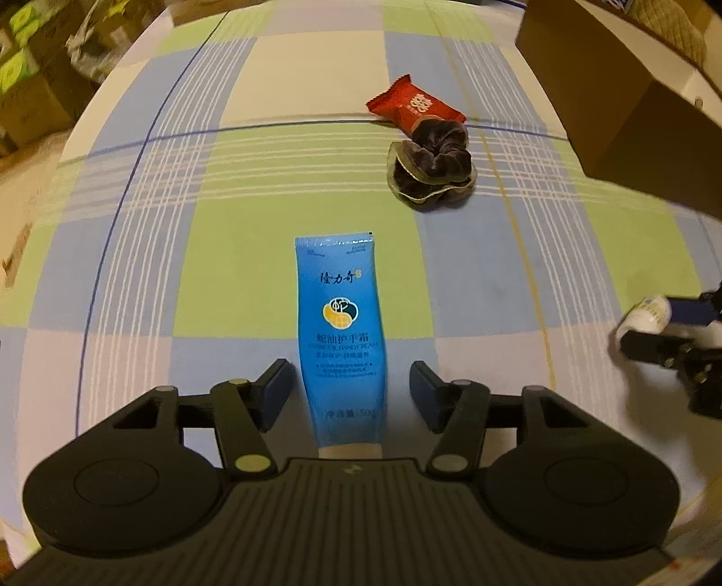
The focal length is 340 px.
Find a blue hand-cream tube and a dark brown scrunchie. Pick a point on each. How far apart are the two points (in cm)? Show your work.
Blue hand-cream tube: pixel (341, 315), depth ≈ 15.1 cm
Dark brown scrunchie: pixel (432, 162), depth ≈ 18.4 cm
Difference across the image ≈ 10.0 cm
Depth difference = 18.4 - 15.1 = 3.3 cm
Distance = √(difference across the image² + depth difference²) = √(10.0² + 3.3²) = 10.5 cm
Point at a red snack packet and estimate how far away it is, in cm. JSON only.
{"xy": [413, 105], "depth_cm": 22.2}
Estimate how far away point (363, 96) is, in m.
0.255
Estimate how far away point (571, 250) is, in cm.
20.2
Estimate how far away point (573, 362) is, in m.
0.171
